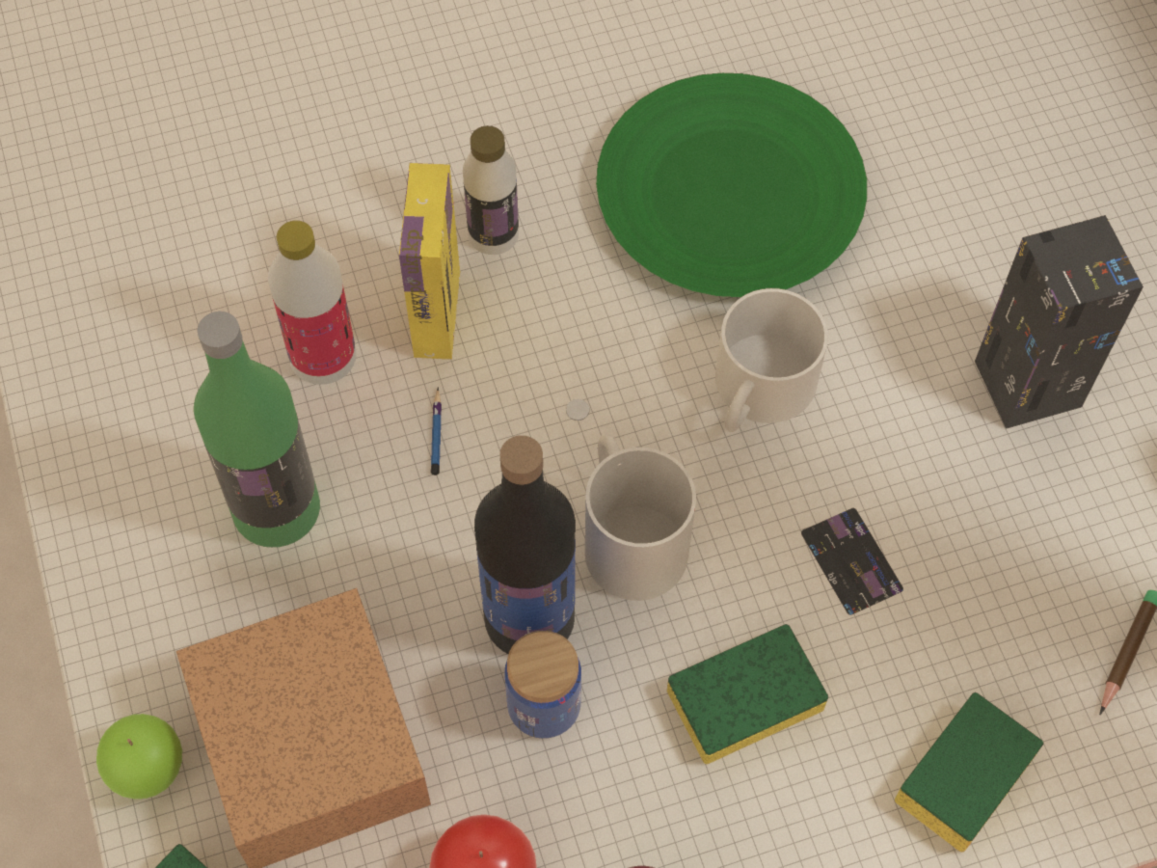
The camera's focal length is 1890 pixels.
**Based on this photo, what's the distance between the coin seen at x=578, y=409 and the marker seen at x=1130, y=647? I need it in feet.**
1.7 ft

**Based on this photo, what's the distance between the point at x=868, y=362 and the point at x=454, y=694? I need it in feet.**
1.6 ft

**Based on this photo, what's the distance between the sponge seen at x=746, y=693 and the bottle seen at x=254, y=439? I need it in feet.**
1.4 ft

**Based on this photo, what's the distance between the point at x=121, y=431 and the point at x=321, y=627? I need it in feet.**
1.0 ft

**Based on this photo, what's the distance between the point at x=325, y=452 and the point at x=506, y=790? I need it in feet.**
1.1 ft

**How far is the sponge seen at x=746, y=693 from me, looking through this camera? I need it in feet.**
5.0 ft

